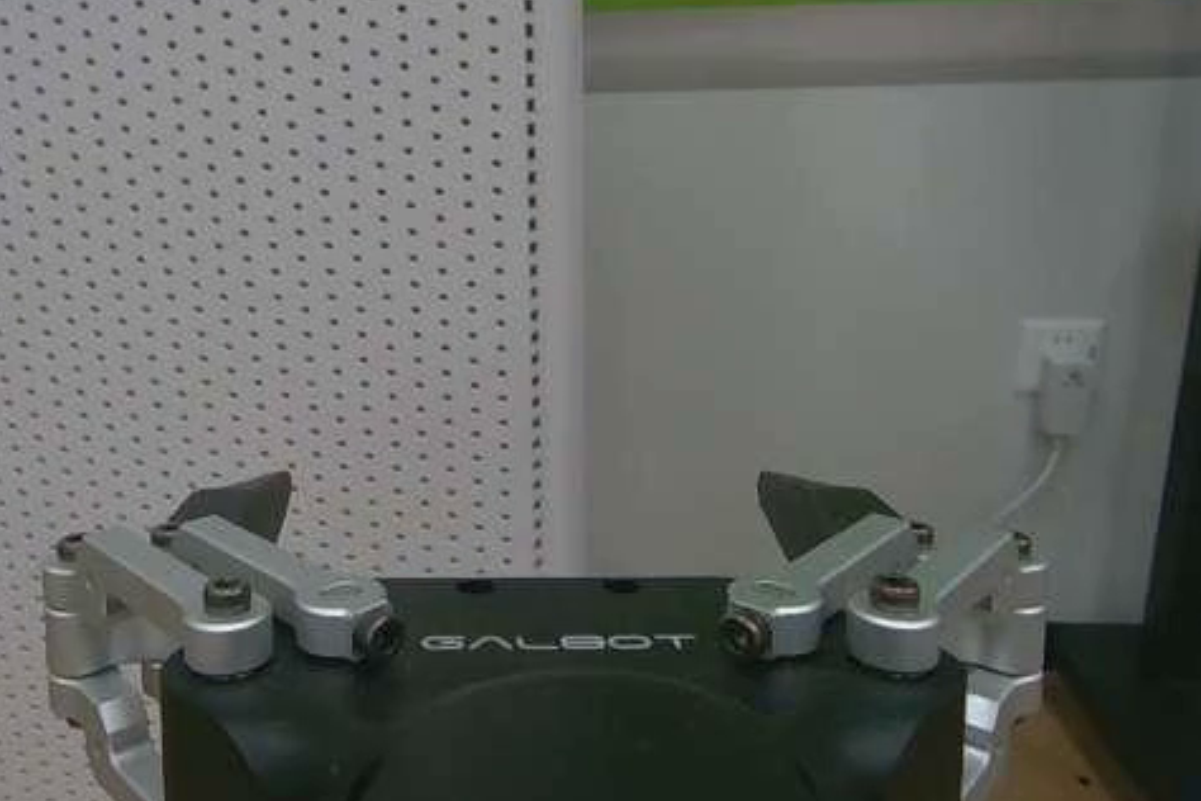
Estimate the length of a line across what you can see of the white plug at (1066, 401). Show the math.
Actual size ≈ 9.2 cm
Opposite edges: (1066, 353), (1066, 437)
Size in the image = 437 - 353 = 84 px
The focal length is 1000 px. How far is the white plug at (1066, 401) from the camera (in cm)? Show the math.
Depth = focal length * actual size / size in the image = 1000 * 9.2 / 84 = 109.5 cm
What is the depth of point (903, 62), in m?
1.034
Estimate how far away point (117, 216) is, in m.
0.614
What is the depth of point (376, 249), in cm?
60.0
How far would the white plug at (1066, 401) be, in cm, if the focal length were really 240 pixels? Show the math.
Depth = focal length * actual size / size in the image = 240 * 9.2 / 84 = 26.3 cm
